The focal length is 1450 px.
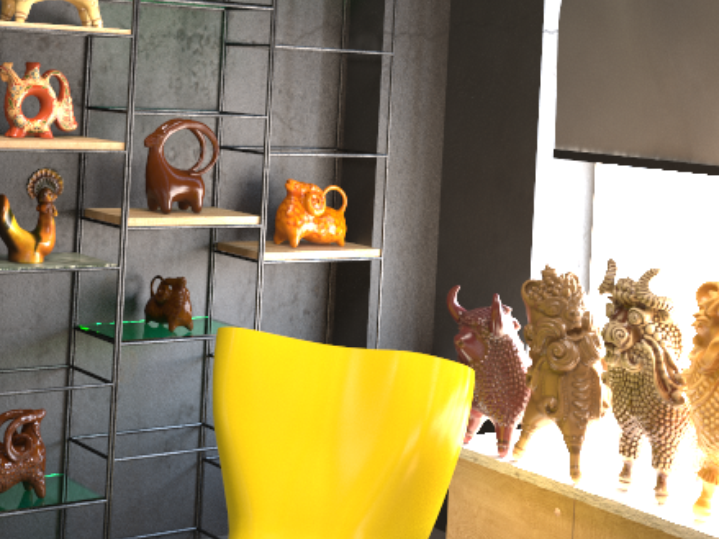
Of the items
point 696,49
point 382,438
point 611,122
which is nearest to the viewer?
point 382,438

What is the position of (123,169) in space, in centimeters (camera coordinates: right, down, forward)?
(-68, -28, 417)

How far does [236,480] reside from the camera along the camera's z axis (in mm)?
3574

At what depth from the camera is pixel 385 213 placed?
190 inches

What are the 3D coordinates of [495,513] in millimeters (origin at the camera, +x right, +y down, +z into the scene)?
(357, 644, 4098)

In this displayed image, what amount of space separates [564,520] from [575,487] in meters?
0.13

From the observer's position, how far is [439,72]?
501 cm

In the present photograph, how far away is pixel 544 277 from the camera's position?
390 centimetres

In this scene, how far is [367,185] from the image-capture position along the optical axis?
4926 millimetres

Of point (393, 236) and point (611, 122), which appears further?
point (393, 236)

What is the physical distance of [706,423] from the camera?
348cm

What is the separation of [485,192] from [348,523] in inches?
68.4

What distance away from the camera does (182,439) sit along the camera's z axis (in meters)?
4.76

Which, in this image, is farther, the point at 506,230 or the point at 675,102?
the point at 506,230

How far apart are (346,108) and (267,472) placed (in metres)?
1.78

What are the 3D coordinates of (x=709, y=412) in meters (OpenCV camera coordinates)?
(0.79, 0.31, 3.46)

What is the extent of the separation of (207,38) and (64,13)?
0.52m

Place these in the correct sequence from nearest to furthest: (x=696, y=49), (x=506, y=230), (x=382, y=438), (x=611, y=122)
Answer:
(x=382, y=438) < (x=696, y=49) < (x=611, y=122) < (x=506, y=230)

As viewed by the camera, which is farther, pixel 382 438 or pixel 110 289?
pixel 110 289

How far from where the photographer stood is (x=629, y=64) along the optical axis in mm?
4415

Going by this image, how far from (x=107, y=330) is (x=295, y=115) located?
1.01 metres

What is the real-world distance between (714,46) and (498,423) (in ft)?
3.99

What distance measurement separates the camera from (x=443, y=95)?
198 inches
